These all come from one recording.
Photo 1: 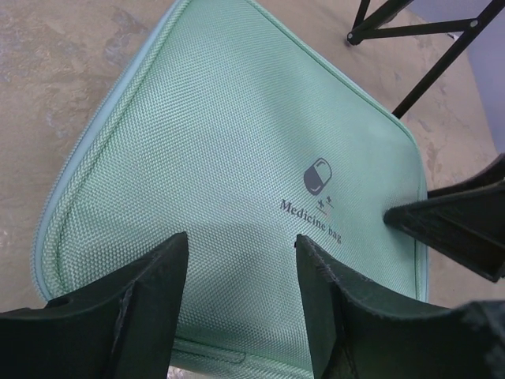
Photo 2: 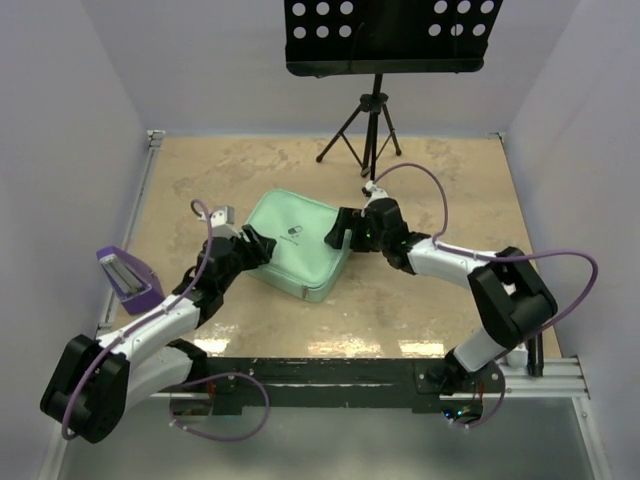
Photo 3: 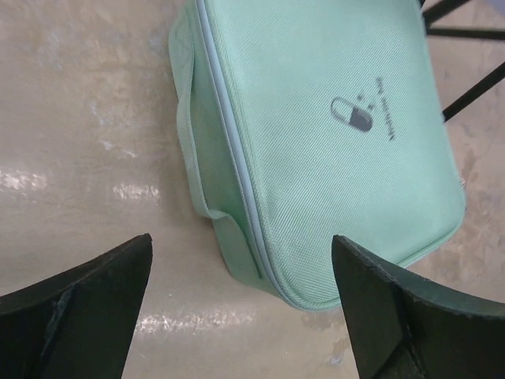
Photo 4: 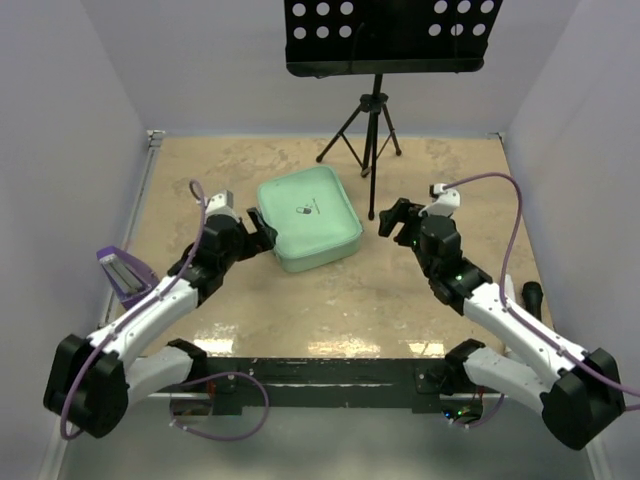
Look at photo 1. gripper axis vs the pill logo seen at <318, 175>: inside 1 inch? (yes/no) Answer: No
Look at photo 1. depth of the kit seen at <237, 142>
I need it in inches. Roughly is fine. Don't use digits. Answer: Seven inches
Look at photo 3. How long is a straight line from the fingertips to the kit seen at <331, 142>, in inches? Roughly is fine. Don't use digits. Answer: Four inches
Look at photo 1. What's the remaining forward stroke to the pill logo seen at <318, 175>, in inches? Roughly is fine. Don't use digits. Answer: Three inches
